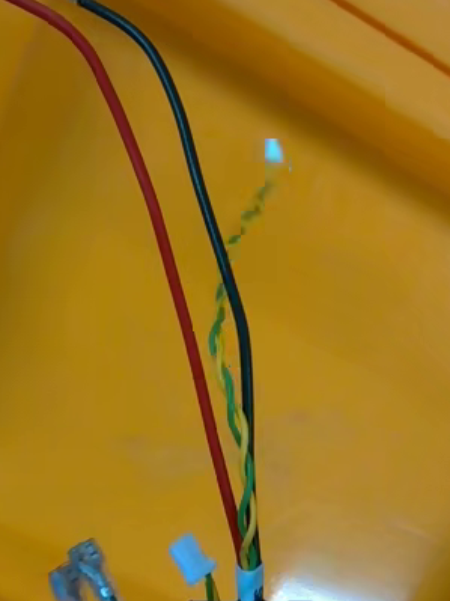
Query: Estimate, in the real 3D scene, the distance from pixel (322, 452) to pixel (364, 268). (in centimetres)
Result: 8.5 centimeters.
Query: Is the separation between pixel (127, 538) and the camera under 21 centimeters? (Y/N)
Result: N.
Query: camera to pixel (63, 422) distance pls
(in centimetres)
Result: 26.4 centimeters.
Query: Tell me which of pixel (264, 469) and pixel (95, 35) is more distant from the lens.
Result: Pixel (264, 469).
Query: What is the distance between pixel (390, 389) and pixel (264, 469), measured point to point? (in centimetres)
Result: 6.7 centimeters.
